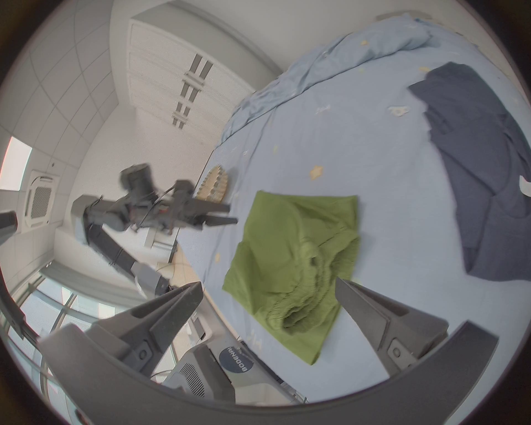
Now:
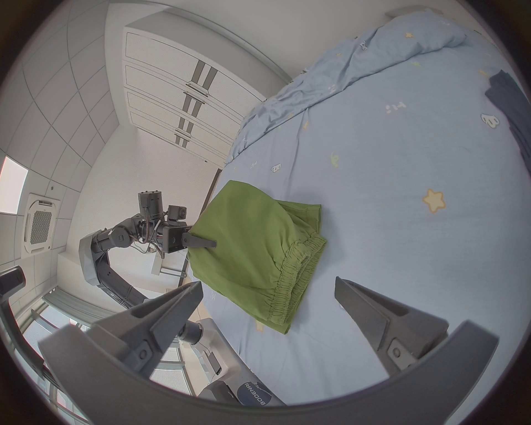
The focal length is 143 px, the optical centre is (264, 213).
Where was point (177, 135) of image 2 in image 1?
[175, 118]
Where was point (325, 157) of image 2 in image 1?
[270, 146]
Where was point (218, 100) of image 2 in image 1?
[213, 89]
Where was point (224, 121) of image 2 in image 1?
[218, 108]
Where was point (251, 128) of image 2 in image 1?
[236, 118]
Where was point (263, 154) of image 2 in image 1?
[241, 141]
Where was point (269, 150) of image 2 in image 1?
[244, 139]
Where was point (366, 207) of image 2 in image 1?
[278, 178]
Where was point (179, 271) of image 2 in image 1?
[171, 246]
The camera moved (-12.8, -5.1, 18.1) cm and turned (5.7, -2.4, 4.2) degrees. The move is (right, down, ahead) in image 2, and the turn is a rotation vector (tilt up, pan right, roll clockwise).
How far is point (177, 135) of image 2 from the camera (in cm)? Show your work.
Same point in image 1: (175, 118)
Lens distortion: too large to triangulate
Estimated depth ≈ 171.7 cm
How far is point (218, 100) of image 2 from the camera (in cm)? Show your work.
Same point in image 1: (213, 89)
Lens distortion: too large to triangulate
Estimated depth ≈ 109.9 cm
